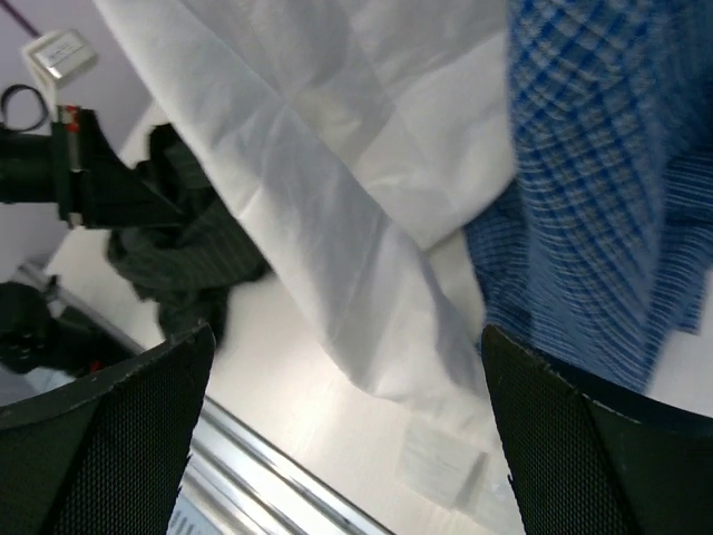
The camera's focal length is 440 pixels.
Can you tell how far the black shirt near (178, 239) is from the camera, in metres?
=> 0.47 m
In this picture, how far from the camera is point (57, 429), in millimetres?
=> 70 mm
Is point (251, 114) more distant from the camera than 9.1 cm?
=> yes
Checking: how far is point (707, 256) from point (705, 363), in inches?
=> 3 in
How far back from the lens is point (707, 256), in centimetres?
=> 30 cm
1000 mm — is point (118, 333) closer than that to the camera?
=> yes
